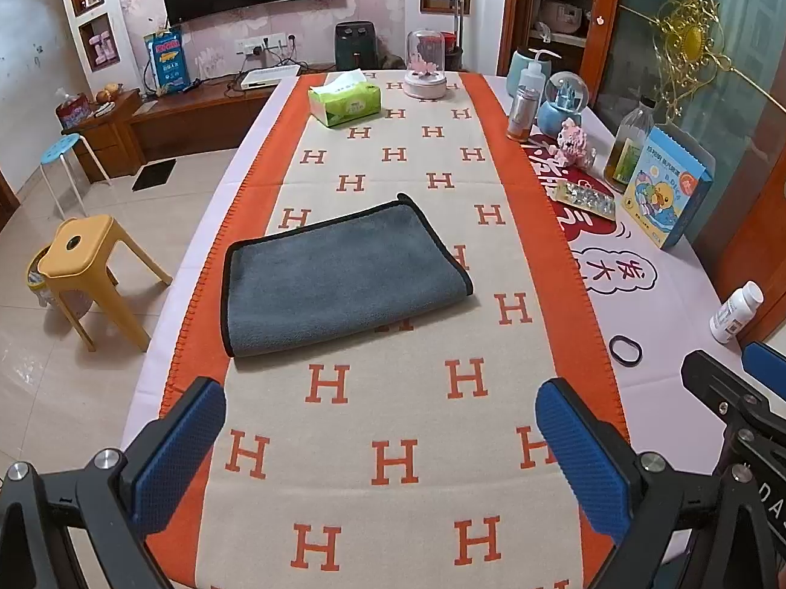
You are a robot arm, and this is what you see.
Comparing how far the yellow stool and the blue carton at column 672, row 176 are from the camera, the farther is the yellow stool.
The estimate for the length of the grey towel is 296 mm.
